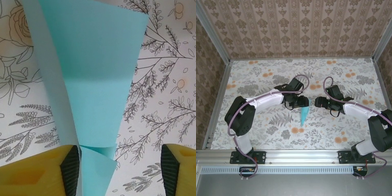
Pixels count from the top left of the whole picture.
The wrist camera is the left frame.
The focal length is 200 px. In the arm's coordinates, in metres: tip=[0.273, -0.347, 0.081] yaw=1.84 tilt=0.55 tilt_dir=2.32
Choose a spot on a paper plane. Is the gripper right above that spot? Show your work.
Paper plane: at (89, 58)
Spot straight below the gripper: (78, 111)
Offset right in the picture ~ 0.008 m
Offset up in the picture ~ 0.038 m
Picture right, in the arm's axes = (cos(yaw), sin(yaw)) = (cos(1.84), sin(1.84)) = (-0.266, 0.964)
Picture up, in the arm's axes = (-sin(yaw), cos(yaw)) = (-0.964, -0.266)
Move = offset right * picture right + offset up * picture up = 0.008 * (-0.266, 0.964) + 0.038 * (-0.964, -0.266) = (-0.039, -0.002) m
Target = tip + move = (0.273, -0.347) + (-0.039, -0.002) = (0.234, -0.349) m
Length of the move = sqrt((-0.039)**2 + (-0.002)**2) = 0.039 m
Lined up (within 0.02 m)? 0.039 >= 0.02, so no
